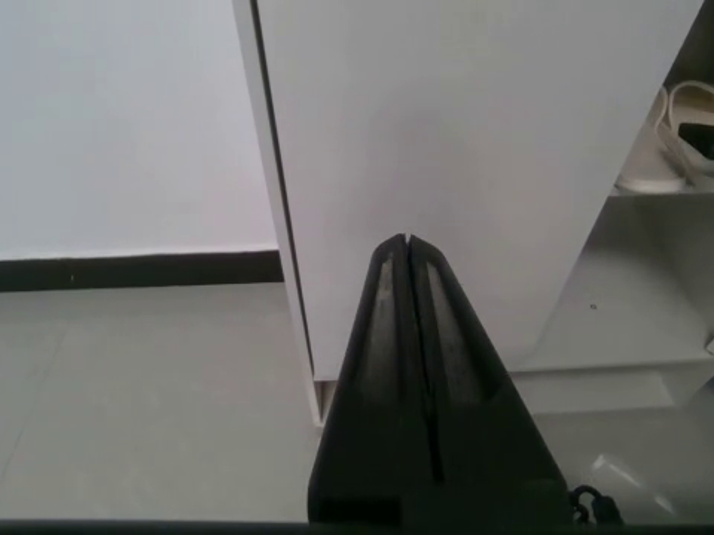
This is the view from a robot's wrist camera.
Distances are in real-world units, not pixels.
Report the point-to-point distance between the spot at pixel (46,473) and the spot at pixel (55,144).
13.2 inches.
Report the point-to-point distance between the spot at pixel (20,259) and the spot at pixel (652,436).
30.1 inches.
Report the point-to-point distance between the spot at pixel (615,321) and the spot at pixel (479,131).
12.6 inches.
